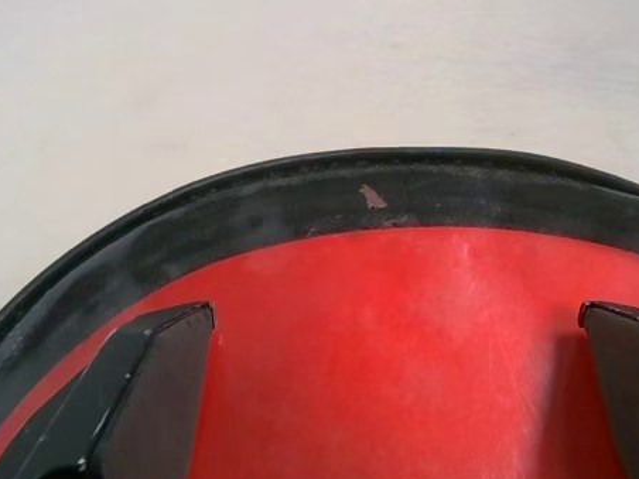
### What's the depth to the surface at (x=327, y=377)? (Unit: centimetres) A rough figure will do. Just the number.
10

### Tell me: the round red rubber paddle located at (x=383, y=356) or the surface at (x=434, y=170), which is nearer the camera?
round red rubber paddle located at (x=383, y=356)

### Which is closer to the camera if you compare the surface at (x=448, y=47) and the surface at (x=4, y=366)?
surface at (x=4, y=366)

